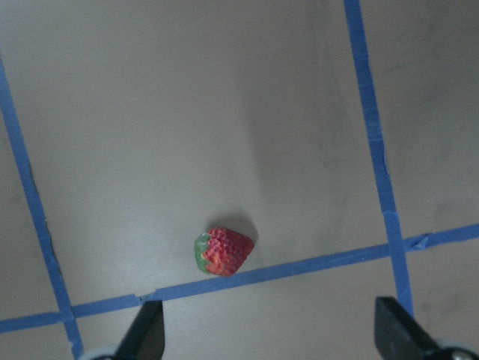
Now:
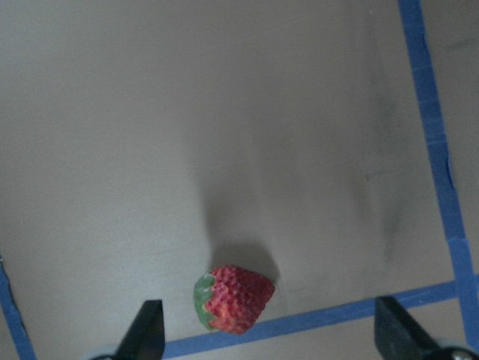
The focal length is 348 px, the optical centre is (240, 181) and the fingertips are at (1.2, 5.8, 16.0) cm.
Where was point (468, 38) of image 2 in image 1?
[399, 64]
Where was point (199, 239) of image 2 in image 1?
[198, 208]
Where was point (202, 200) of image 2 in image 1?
[201, 178]
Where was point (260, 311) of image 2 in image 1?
[243, 260]
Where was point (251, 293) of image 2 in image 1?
[237, 247]
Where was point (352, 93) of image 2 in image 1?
[314, 101]
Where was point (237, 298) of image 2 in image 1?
[226, 249]
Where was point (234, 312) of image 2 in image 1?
[224, 259]
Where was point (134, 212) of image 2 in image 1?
[150, 186]
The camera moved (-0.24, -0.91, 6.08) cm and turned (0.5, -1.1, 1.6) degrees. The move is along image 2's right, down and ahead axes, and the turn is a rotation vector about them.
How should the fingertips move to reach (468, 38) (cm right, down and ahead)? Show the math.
Same point in image 1: (399, 64)
Lens distortion: small
Corrected for the turn = (399, 64) rotated by (-0.5, 1.1, -1.6) degrees = (403, 62)
Parallax in x = 403 - 468 = -65 px
Pixels from centre = 403 - 240 = 163 px
Depth = (focal length × move right - pixels from centre × move ahead) / parallax = (348 × (-0.24) - 163 × 6.08) / (-65) = (-83.52 - 991.04) / (-65) = -1074.56 / (-65) = 16.5 cm
Right of the camera = (x - centre x) × depth / focal length = (468 - 240) × 16.5 / 348 = 10.8 cm
Down from the camera = (y - centre y) × depth / focal length = (38 - 181) × 16.5 / 348 = -6.8 cm
From the fingertips = (right, down, depth) - fingertips = (10.8, -6.8, 16.5) - (1.2, 5.8, 16.0) = (9.6, -12.6, 0.5) cm
Between the fingers? no
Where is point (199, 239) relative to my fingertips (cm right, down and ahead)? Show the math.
Same point in image 1: (198, 208)
Lens distortion: small
Corrected for the turn = (198, 208) rotated by (-0.5, 1.1, -1.6) degrees = (206, 212)
Parallax in y = 212 - 239 = -27 px
Pixels from centre = 212 - 181 = 31 px
Depth = (focal length × move down - pixels from centre × move ahead) / parallax = (348 × (-0.91) - 31 × 6.08) / (-27) = (-316.68 - 188.48) / (-27) = -505.16 / (-27) = 18.7 cm
Right of the camera = (x - centre x) × depth / focal length = (199 - 240) × 18.7 / 348 = -2.2 cm
Down from the camera = (y - centre y) × depth / focal length = (239 - 181) × 18.7 / 348 = 3.1 cm
From the fingertips = (right, down, depth) - fingertips = (-2.2, 3.1, 18.7) - (1.2, 5.8, 16.0) = (-3.4, -2.7, 2.7) cm
Between the fingers? no
